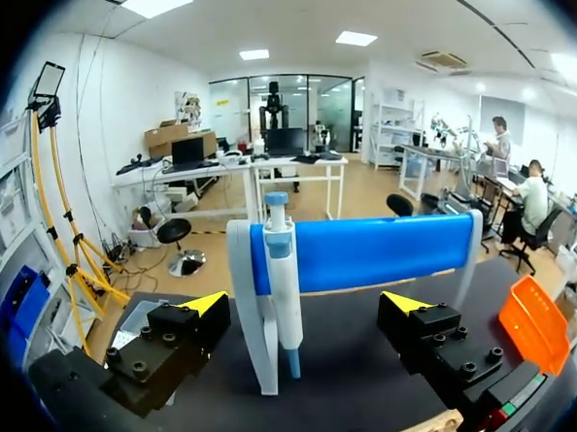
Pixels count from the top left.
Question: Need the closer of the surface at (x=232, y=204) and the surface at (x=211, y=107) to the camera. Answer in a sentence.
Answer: Between the surface at (x=232, y=204) and the surface at (x=211, y=107), the one that comes first in depth is the surface at (x=232, y=204).

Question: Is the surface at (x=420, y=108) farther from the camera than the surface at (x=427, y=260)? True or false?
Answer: True

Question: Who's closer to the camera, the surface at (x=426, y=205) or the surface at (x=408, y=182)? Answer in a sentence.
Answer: Comparing the surface at (x=426, y=205) and the surface at (x=408, y=182), the smaller distance from the camera belongs to the surface at (x=426, y=205).

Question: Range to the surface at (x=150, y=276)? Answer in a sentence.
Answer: The z-distance from the camera to the surface at (x=150, y=276) is 1.50 meters.

